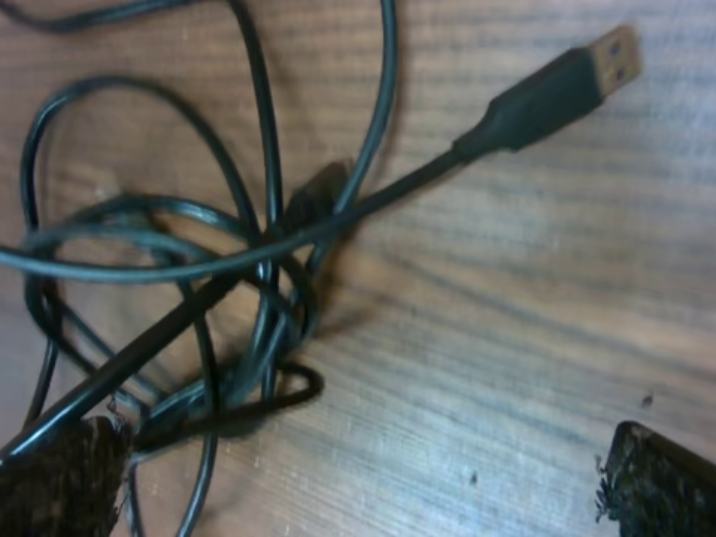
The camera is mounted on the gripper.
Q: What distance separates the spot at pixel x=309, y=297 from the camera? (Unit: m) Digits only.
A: 0.156
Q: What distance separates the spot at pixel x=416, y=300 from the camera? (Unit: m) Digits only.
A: 0.151
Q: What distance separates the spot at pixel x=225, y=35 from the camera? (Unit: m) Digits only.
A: 0.161
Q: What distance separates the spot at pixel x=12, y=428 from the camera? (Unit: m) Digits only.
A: 0.259
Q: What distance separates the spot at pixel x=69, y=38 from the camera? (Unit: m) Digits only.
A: 0.191
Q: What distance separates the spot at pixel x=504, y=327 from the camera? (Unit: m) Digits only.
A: 0.141
